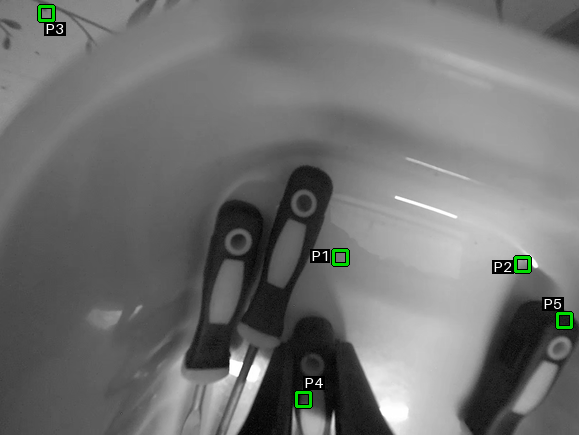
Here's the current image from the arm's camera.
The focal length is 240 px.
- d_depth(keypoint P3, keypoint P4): 29 mm
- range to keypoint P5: 73 mm
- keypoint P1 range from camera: 93 mm
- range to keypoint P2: 83 mm
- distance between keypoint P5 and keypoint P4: 90 mm
